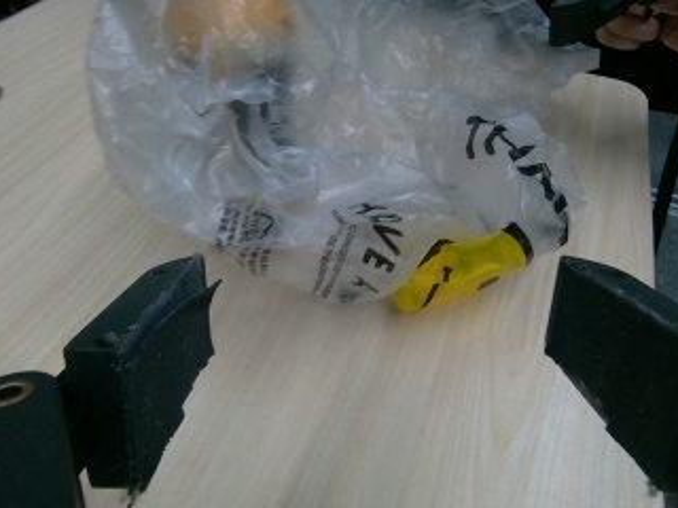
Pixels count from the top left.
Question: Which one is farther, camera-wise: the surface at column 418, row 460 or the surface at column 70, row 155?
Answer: the surface at column 70, row 155

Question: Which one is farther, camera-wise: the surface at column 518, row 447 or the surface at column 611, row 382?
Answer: the surface at column 518, row 447

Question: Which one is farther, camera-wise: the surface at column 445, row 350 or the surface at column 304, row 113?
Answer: the surface at column 445, row 350

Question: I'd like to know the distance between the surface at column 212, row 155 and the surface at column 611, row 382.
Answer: approximately 16.4 centimeters

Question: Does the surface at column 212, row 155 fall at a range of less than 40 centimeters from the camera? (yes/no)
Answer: yes

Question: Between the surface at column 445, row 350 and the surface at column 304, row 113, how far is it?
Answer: approximately 13.8 centimeters

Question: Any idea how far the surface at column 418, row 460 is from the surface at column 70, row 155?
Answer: approximately 30.6 centimeters

